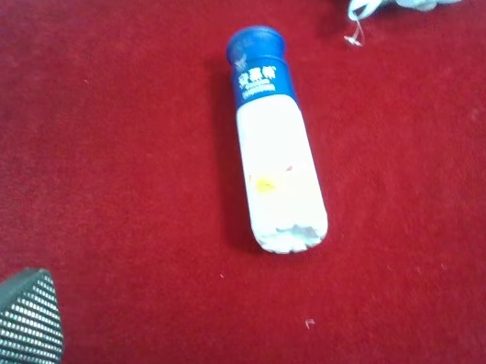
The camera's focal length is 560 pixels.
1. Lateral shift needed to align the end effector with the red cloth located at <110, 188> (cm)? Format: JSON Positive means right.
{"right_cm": -11.9}
